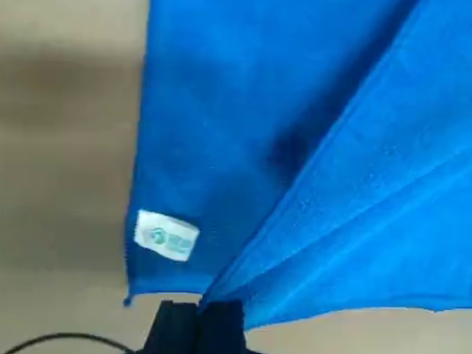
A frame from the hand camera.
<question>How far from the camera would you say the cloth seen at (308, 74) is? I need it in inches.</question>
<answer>approximately 8.0in</answer>
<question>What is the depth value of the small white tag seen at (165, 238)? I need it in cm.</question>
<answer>approximately 22.5cm</answer>
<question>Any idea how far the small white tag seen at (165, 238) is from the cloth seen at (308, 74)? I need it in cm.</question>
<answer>approximately 11.5cm</answer>
